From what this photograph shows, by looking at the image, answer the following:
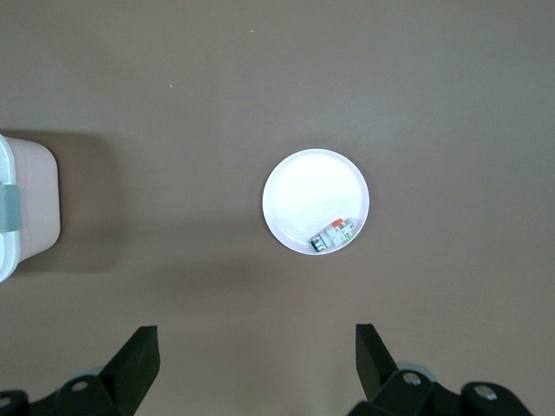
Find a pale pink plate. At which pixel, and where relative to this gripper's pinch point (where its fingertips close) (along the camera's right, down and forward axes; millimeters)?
(312, 195), offset (69, -84, 429)

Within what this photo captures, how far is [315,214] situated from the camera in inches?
23.49

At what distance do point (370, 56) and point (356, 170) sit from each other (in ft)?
0.631

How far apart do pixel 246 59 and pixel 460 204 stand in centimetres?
45.2

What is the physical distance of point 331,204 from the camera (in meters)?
0.594

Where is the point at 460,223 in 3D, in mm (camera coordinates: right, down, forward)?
(324, 25, 595)

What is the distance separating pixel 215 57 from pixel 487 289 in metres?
0.639

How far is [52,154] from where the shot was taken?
597 mm

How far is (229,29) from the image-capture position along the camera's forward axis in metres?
0.564

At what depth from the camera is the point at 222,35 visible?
0.565 meters

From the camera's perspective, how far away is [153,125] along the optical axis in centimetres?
58.9

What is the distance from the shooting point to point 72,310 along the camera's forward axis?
0.638 m

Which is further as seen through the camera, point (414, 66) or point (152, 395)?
point (152, 395)

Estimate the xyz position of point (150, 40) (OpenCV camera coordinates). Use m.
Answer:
(-0.221, -0.290, 0.570)

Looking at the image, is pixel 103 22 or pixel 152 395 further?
pixel 152 395

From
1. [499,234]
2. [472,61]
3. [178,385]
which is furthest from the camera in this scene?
[178,385]

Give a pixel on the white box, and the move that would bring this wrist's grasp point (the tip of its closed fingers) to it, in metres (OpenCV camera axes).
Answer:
(30, 208), offset (-0.373, -0.061, 0.349)

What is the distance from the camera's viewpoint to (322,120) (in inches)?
22.80

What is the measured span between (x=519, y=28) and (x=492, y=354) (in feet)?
1.895
